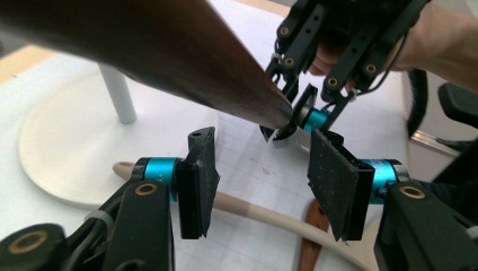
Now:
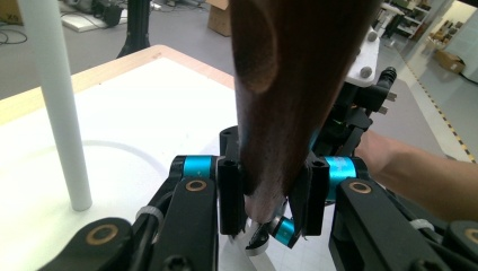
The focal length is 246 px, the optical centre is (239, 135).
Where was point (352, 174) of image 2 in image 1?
on the gripper
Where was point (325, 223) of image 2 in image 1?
[370, 127]
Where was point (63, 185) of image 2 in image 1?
[107, 104]
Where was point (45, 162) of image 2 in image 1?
[87, 85]
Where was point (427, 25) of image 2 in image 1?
out of view
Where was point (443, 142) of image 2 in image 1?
out of view
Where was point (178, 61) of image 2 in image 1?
out of view
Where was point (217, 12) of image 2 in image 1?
out of view
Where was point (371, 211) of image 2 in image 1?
on the gripper
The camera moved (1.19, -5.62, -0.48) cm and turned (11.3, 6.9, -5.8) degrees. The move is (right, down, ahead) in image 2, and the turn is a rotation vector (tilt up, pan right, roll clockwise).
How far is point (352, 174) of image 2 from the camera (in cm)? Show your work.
Same point in image 1: it moves with the camera, so can't triangulate
Depth by eye ≈ 8.2 cm
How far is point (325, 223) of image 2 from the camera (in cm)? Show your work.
Same point in image 1: (370, 127)
Lens distortion: small
Without the rotation = (370, 127) rotated by (-11.3, -6.9, 5.8) degrees = (334, 186)
Parallax in y = 186 - 223 = -37 px
Pixels from centre = 186 - 135 = 51 px
Depth = (focal length × move down - pixels from centre × move ahead) / parallax = (246 × (-5.62) - 51 × (-0.48)) / (-37) = (-1382.52 - (-24.48)) / (-37) = -1358.04 / (-37) = 36.7 cm
